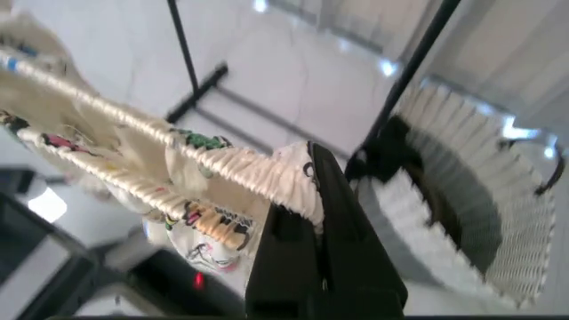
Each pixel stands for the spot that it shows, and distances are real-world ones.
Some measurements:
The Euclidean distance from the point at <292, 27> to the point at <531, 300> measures 1.424 meters.
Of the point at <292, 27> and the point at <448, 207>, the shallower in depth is the point at <448, 207>.
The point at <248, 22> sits 1.496 meters from the camera.
